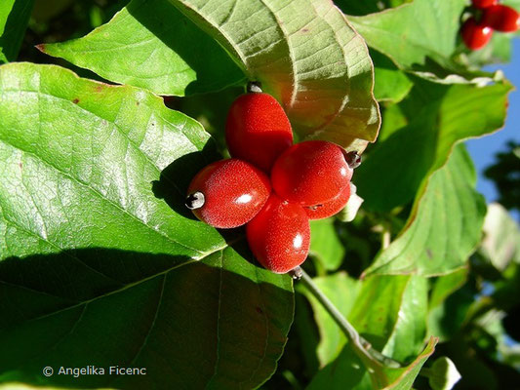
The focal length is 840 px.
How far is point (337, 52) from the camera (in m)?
0.105
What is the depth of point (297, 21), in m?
0.103
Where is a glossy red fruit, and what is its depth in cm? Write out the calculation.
Location: (228, 193)
Endpoints: (186, 204), (268, 183)
Apparent size = sqrt((268 - 186)^2 + (204 - 183)^2) = 85 px
Actual size: about 1.0 cm
Distance = focal length * actual size / apparent size = 840 * 1.0 / 85 = 9.9 cm
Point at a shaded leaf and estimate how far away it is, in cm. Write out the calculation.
Location: (438, 224)
Endpoints: (406, 273), (473, 169)
Apparent size = sqrt((473 - 406)^2 + (273 - 169)^2) = 124 px
Actual size: about 2.1 cm
Distance = focal length * actual size / apparent size = 840 * 2.1 / 124 = 14.2 cm
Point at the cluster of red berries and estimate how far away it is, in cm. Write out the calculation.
Location: (270, 182)
Endpoints: (249, 87), (296, 266)
Apparent size = sqrt((296 - 249)^2 + (266 - 87)^2) = 185 px
Actual size: about 2.3 cm
Distance = focal length * actual size / apparent size = 840 * 2.3 / 185 = 10.4 cm
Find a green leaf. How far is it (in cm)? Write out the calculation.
Location: (427, 139)
Endpoints: (361, 196), (509, 85)
Apparent size = sqrt((509 - 361)^2 + (196 - 85)^2) = 185 px
Actual size: about 3.3 cm
Distance = focal length * actual size / apparent size = 840 * 3.3 / 185 = 15.0 cm
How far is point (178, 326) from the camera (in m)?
0.107
